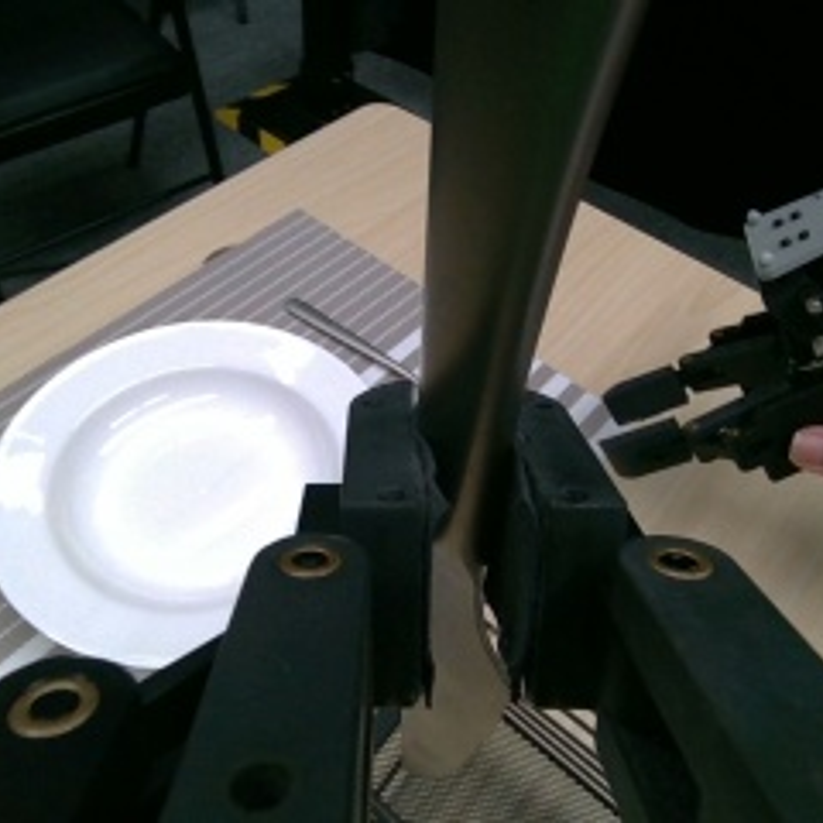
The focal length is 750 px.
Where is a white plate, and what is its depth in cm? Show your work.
Position in the image: (162, 454)
Edge pixels: (39, 625), (267, 329)
Apparent span = √((267 − 39)² + (625 − 329)²) = 374 px
Actual span ≈ 20.2 cm
Depth = focal length × actual span / apparent span = 750 × 20.2 / 374 = 40.5 cm
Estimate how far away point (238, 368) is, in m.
0.439
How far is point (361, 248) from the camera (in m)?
0.553
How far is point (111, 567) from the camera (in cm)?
37.3
